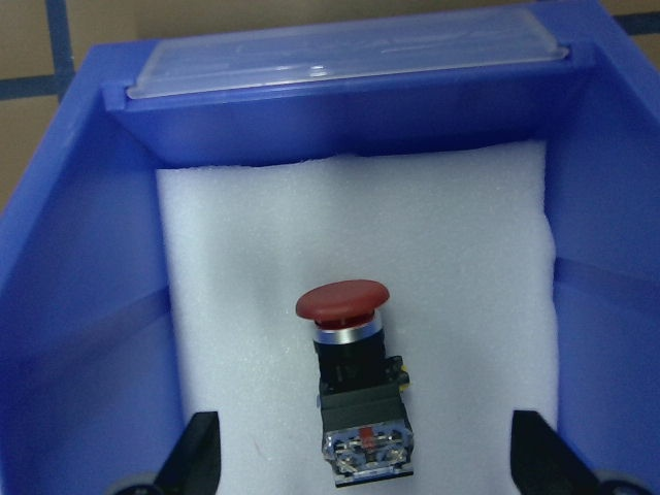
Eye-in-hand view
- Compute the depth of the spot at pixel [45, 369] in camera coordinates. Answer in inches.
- About 5.2 in.
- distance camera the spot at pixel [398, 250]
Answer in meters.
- About 0.212 m.
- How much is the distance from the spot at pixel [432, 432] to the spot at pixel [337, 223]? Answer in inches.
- About 4.2 in.
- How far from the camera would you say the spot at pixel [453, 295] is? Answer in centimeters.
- About 21.3 cm.
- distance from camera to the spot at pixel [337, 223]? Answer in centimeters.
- About 21.1 cm.
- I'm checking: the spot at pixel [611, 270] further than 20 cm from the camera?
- No.
